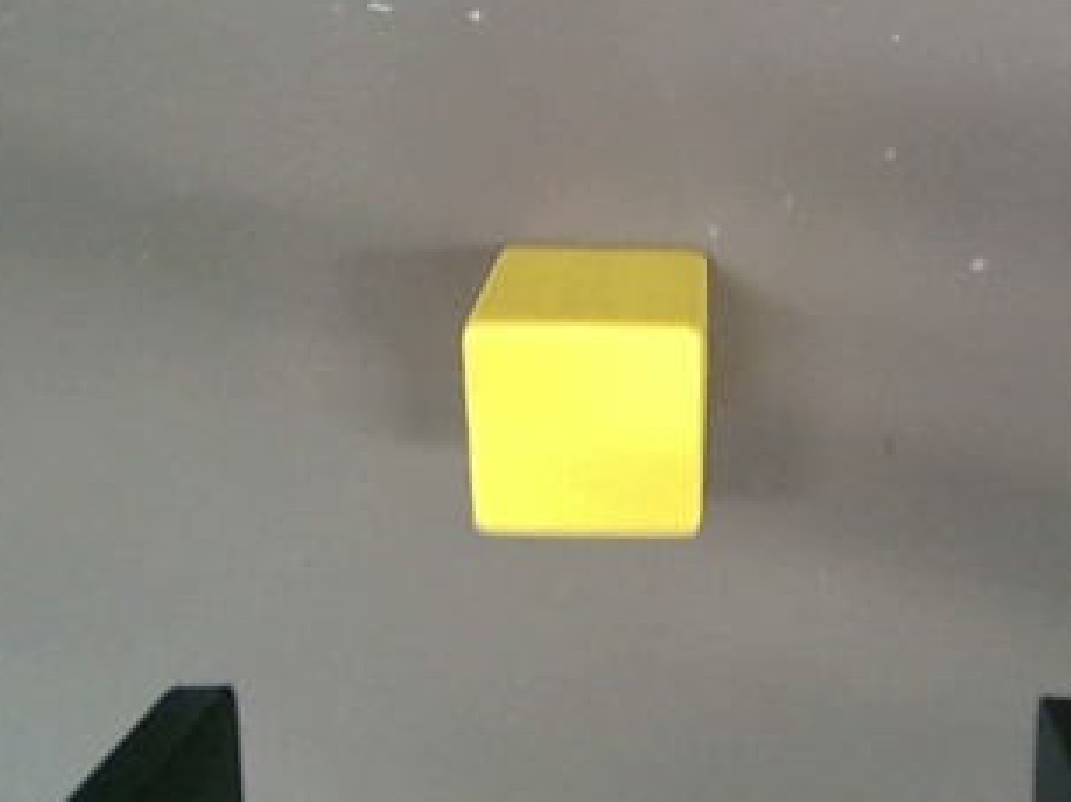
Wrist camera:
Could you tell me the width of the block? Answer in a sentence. In reality, the block is 0.051 m wide.
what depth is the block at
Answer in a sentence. Along the camera's viewing axis, the block is 0.283 m out.
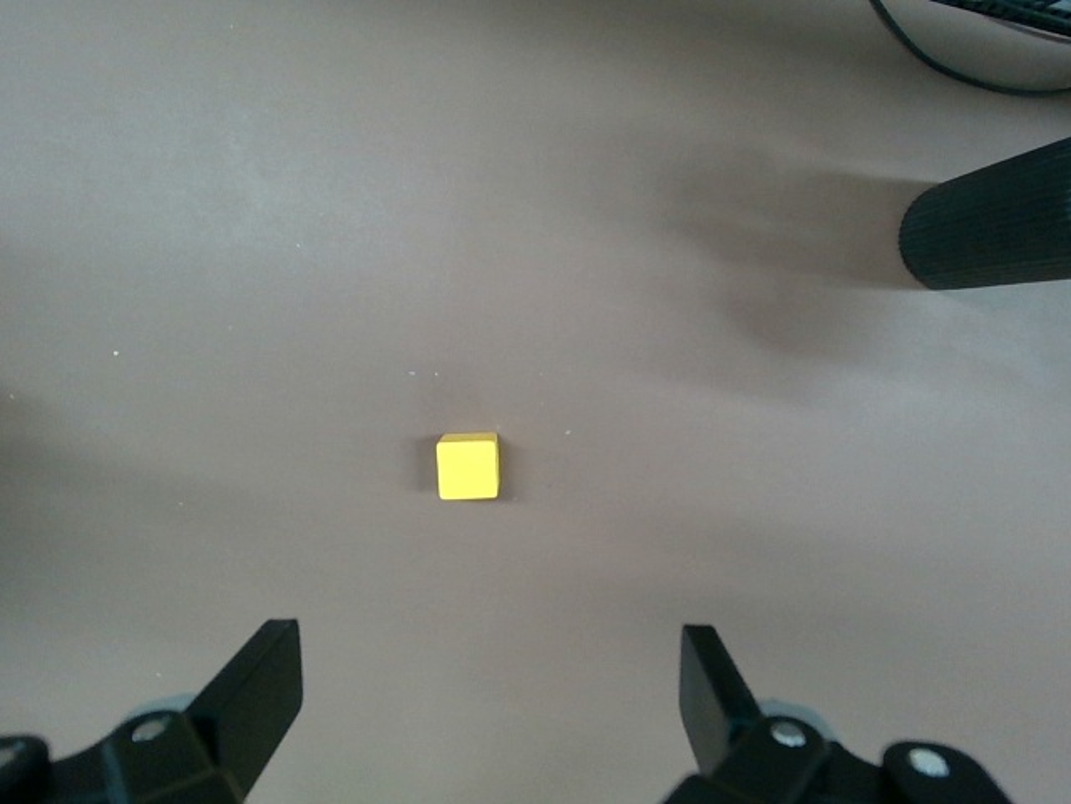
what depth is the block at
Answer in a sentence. Along the camera's viewing axis, the block is 0.550 m out.
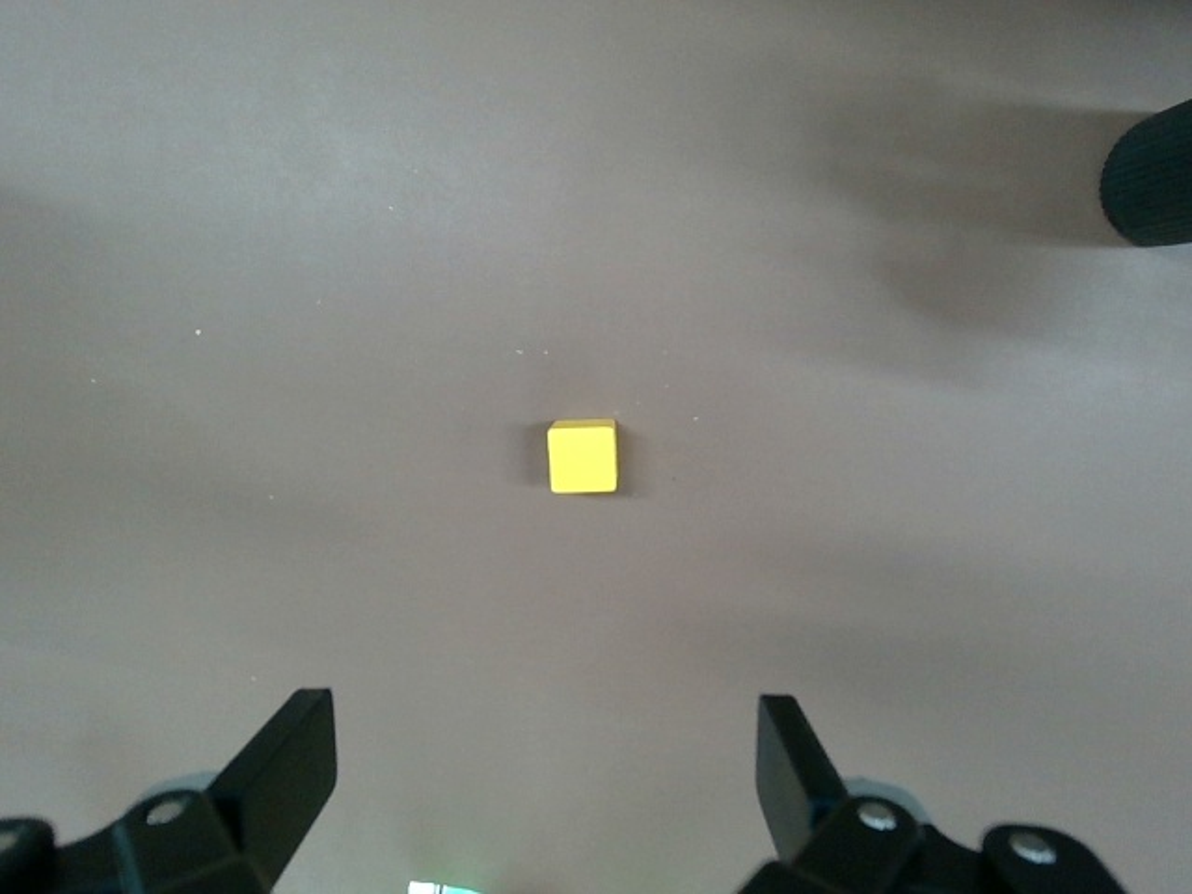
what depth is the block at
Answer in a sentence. Along the camera's viewing axis, the block is 0.543 m out.
